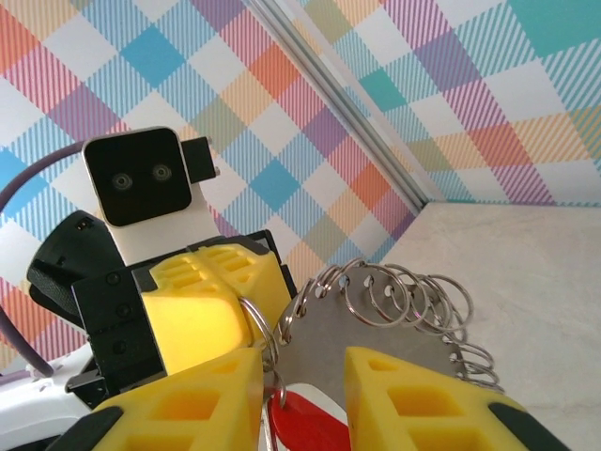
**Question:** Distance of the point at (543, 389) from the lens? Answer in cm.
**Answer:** 43.4

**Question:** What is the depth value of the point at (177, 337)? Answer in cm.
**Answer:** 11.7

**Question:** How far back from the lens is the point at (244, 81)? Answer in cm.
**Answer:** 78.2

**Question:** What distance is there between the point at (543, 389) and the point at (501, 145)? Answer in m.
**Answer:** 0.394

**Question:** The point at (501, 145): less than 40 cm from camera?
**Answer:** no

